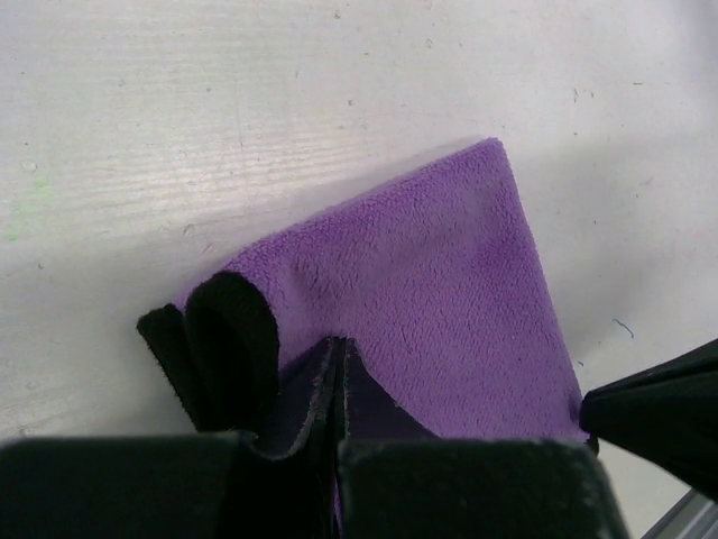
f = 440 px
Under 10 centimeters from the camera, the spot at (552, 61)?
No

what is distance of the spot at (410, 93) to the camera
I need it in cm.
About 17.3 centimeters from the camera.

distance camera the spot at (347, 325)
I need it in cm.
Looks like 15.5 centimeters.

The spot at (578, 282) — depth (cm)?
It's about 23.0 centimeters away.

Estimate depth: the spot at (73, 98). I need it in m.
I'd say 0.117 meters.

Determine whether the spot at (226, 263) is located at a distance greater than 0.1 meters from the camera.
Yes

